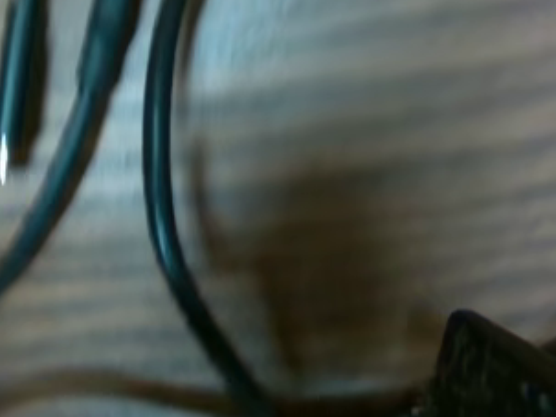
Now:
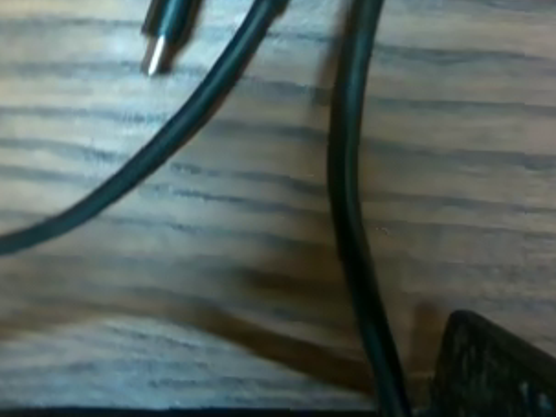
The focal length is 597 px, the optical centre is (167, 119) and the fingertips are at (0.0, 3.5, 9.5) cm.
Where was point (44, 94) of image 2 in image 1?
out of view
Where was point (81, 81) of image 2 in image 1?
out of view
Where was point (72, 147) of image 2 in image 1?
out of view
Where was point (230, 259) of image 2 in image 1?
[121, 326]
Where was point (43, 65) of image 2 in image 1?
out of view
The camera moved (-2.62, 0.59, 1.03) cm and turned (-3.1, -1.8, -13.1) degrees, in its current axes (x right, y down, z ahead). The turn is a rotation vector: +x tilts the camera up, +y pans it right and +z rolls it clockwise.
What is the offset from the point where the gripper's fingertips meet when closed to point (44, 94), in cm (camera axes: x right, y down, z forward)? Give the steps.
In image 1: out of view, so can't triangulate
Depth by eye ≈ 12.0 cm
Right of the camera = (x − centre x) × depth ÷ focal length = (44 − 167) × 12.0 ÷ 597 = -2.5 cm
Down from the camera = (y − centre y) × depth ÷ focal length = (94 − 119) × 12.0 ÷ 597 = -0.5 cm
Offset = (right, down, depth) − fingertips = (-2.5, -0.5, 12.0) − (0.0, 3.5, 9.5) = (-2.5, -4.0, 2.5) cm
Between the fingers? no
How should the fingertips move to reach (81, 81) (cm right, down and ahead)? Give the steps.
In image 1: out of view, so can't triangulate
Depth by eye ≈ 11.9 cm
Right of the camera = (x − centre x) × depth ÷ focal length = (81 − 167) × 11.9 ÷ 597 = -1.7 cm
Down from the camera = (y − centre y) × depth ÷ focal length = (81 − 119) × 11.9 ÷ 597 = -0.8 cm
Offset = (right, down, depth) − fingertips = (-1.7, -0.8, 11.9) − (0.0, 3.5, 9.5) = (-1.7, -4.3, 2.4) cm
Between the fingers? no
